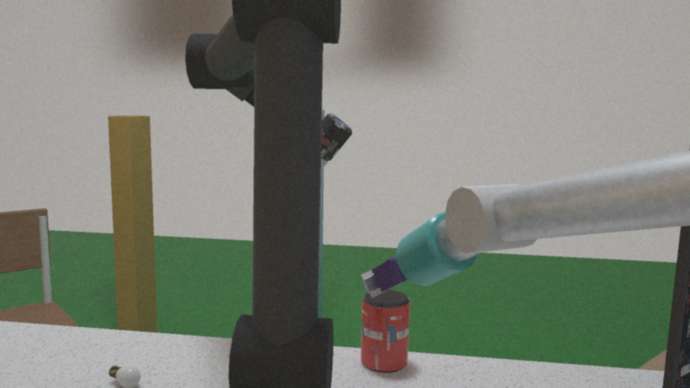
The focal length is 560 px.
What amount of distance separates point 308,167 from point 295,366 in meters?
0.224

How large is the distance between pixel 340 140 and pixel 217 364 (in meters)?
0.479

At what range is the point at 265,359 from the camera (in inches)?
24.70

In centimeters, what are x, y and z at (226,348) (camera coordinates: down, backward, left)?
(25.6, -92.4, 19.7)

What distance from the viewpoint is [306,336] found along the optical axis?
0.640 m

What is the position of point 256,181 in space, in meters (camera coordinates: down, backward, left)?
(-0.015, -0.639, 0.102)

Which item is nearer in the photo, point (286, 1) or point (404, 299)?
point (286, 1)

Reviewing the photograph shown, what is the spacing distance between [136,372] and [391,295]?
0.387 m

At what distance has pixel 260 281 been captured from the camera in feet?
2.097

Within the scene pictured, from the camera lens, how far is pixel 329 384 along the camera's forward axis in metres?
0.668

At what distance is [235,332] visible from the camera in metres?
0.647

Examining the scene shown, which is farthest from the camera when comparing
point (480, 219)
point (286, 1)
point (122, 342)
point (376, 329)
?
point (122, 342)

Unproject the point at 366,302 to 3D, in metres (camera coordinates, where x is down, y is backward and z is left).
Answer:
(0.165, -0.844, -0.033)

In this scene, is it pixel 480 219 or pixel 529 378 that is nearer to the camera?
pixel 480 219

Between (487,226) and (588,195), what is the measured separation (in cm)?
10.8

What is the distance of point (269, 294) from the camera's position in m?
0.633

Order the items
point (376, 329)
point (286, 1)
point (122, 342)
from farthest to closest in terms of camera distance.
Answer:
point (122, 342)
point (376, 329)
point (286, 1)

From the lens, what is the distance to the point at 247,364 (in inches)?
24.73

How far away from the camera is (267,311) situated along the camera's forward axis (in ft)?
2.084

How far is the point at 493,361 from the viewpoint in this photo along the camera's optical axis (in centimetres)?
89.4

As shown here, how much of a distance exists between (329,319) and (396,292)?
237 mm

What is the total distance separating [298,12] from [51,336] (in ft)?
2.387

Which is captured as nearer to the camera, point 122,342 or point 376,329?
point 376,329
